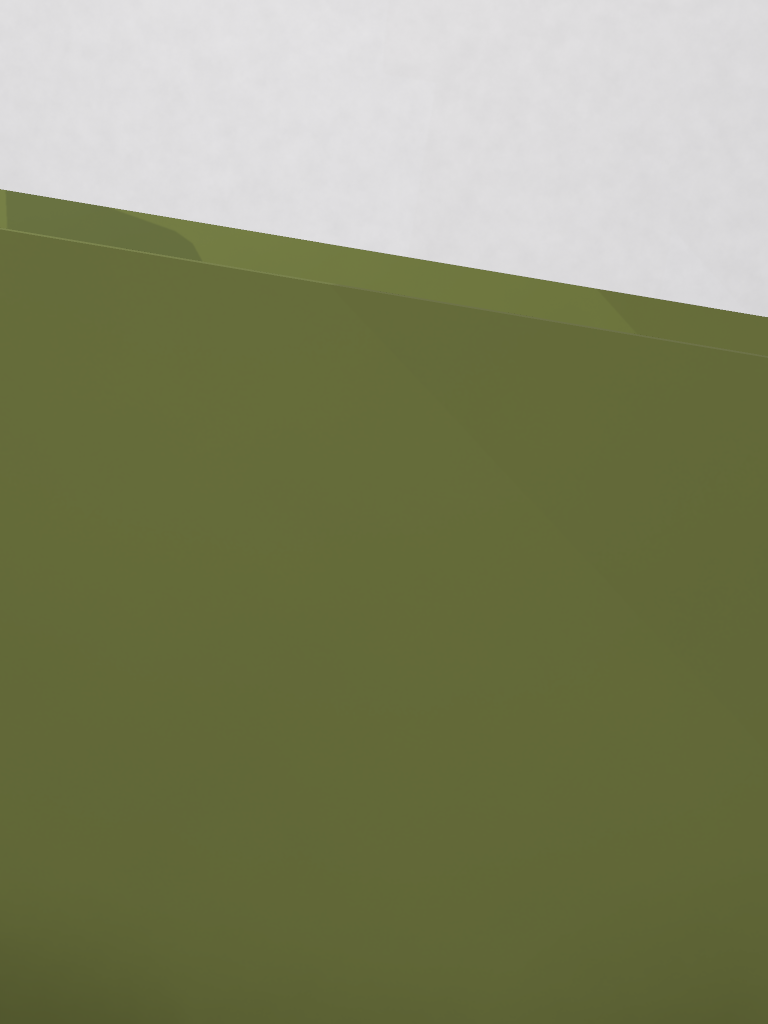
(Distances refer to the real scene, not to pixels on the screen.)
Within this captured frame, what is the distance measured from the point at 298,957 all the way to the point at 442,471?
10.7 cm

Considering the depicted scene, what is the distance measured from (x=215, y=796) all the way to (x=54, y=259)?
0.360 feet

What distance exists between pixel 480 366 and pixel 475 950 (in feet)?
0.393

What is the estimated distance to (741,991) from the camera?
0.258 m

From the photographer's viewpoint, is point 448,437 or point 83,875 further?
point 83,875

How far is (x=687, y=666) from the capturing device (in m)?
0.244

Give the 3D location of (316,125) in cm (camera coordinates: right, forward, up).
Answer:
(-17.2, 321.5, 98.7)

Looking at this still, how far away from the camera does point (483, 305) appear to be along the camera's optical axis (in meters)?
0.619

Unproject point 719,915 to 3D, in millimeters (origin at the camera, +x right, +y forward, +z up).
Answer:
(68, 254, -82)

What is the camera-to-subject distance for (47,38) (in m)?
3.231

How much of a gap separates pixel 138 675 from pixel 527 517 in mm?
83

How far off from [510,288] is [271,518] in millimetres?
400

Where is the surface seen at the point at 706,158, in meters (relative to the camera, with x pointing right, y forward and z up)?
(0.806, 3.148, 0.884)

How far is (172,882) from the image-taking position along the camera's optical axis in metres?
0.259

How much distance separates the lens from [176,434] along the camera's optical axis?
239 millimetres

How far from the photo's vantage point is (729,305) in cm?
321.6

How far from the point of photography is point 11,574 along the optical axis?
0.247 m

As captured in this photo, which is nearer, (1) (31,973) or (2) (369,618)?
(2) (369,618)

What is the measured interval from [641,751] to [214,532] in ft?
0.309

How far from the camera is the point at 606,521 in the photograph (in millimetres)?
239
